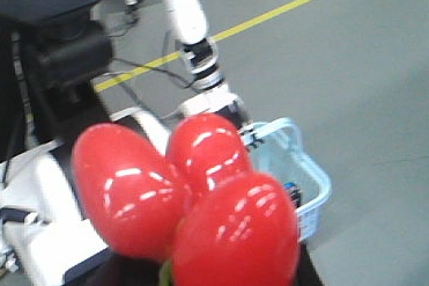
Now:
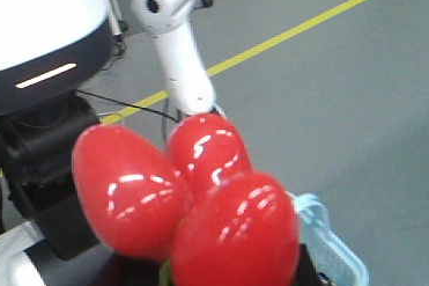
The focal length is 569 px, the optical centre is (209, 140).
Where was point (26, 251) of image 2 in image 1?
[49, 152]
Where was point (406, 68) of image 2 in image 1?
[394, 35]
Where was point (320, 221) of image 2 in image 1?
[295, 145]
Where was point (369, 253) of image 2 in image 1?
[343, 182]
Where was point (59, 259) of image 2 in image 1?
hidden
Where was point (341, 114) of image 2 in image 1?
[331, 73]
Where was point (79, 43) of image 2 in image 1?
out of view
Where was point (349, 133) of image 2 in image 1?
[337, 89]
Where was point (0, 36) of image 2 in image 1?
out of view
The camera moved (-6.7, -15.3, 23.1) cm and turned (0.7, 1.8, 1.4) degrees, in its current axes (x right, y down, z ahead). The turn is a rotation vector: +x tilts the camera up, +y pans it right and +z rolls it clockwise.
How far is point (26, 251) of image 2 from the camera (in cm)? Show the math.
Same point in image 1: (49, 152)
Lens distortion: small
With the camera's turn undone = (49, 152) rotated by (-0.7, -1.8, -1.4) degrees = (30, 163)
Shift in y = 163 − 251 = -88 px
Pixels from centre = 163 − 140 = 23 px
Depth = (focal length × move down − pixels from centre × move ahead) ÷ shift = (569 × (-15.3) − 23 × 23.1) ÷ (-88) = (-8705.7 − 531.3) ÷ (-88) = -9237 ÷ (-88) = 105.0 cm
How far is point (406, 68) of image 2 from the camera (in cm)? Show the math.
Same point in image 1: (394, 35)
Lens distortion: small
With the camera's turn undone = (394, 35) rotated by (-0.7, -1.8, -1.4) degrees = (372, 39)
Shift in x = 372 − 406 = -34 px
Pixels from centre = 372 − 209 = 163 px
Depth = (focal length × move right − pixels from centre × move ahead) ÷ shift = (569 × (-6.7) − 163 × 23.1) ÷ (-34) = (-3812.3 − 3765.3) ÷ (-34) = -7577.6 ÷ (-34) = 222.9 cm
